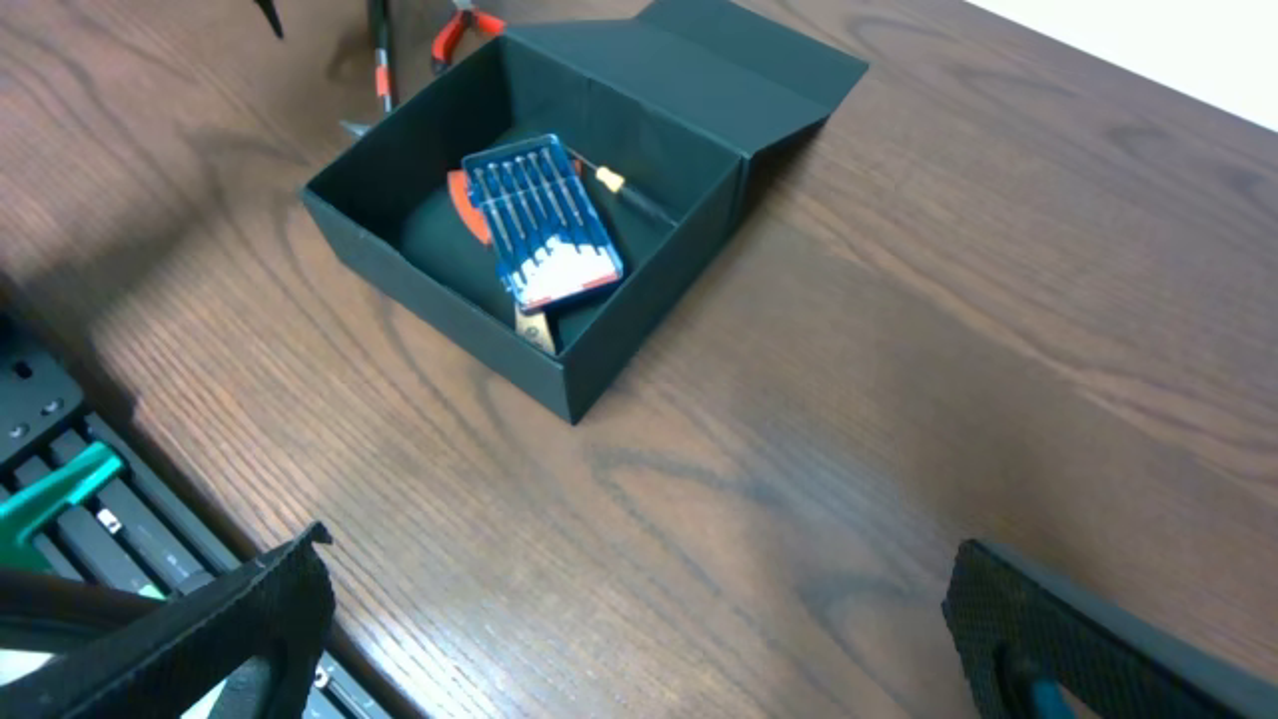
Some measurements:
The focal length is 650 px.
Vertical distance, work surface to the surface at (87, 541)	1.8 cm.
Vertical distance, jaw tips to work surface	26.5 cm.
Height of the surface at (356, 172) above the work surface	6.6 cm.
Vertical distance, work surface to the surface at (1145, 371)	0.0 cm.
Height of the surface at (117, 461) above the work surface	2.5 cm.
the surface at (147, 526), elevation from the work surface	2.0 cm.
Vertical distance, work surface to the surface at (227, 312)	0.0 cm.
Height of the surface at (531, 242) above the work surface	3.0 cm.
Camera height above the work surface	36.5 cm.
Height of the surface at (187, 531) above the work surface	1.8 cm.
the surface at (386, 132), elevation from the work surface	7.4 cm.
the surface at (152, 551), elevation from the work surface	2.0 cm.
